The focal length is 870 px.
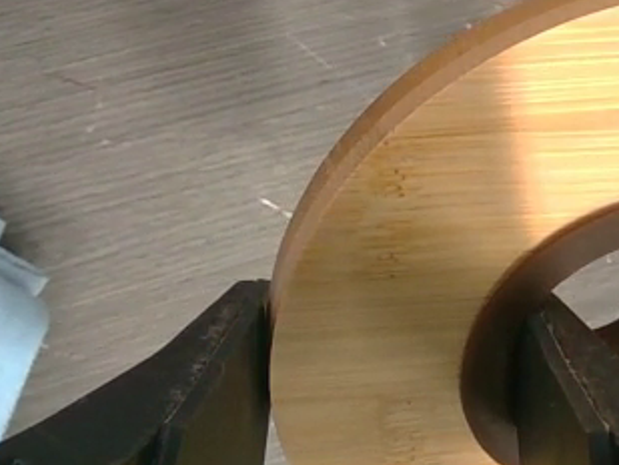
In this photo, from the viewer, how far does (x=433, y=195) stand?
117 millimetres

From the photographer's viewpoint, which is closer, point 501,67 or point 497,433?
point 501,67

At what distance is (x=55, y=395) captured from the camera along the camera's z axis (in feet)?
1.124

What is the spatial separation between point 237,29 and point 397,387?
0.199 m

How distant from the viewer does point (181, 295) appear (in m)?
0.338

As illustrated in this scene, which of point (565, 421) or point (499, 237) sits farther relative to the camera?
point (499, 237)

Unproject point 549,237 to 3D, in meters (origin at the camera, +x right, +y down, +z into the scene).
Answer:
(0.035, 0.001, 0.122)

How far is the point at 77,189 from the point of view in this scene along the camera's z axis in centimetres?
31.6

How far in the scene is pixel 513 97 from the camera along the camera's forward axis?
0.360 ft

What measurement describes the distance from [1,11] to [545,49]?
0.229m

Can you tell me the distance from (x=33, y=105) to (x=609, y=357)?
0.799 feet

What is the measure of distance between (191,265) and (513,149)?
233 millimetres

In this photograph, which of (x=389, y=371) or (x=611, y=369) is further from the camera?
(x=389, y=371)

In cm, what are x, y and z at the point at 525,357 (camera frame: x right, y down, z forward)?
(3.1, 1.8, 12.2)

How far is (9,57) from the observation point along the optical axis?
29.5 cm

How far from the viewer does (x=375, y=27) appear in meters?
0.314

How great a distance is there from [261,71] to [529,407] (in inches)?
8.45

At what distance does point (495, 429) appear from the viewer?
0.463ft

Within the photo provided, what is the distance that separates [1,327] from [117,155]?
0.073m

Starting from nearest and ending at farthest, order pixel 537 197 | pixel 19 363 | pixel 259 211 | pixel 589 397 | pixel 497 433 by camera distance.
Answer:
pixel 589 397 < pixel 537 197 < pixel 497 433 < pixel 19 363 < pixel 259 211

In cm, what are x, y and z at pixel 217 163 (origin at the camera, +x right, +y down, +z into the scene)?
(-3.3, -2.5, 32.2)

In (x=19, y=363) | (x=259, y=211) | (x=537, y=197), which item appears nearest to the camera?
(x=537, y=197)

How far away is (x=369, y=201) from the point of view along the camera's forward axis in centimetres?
11.7
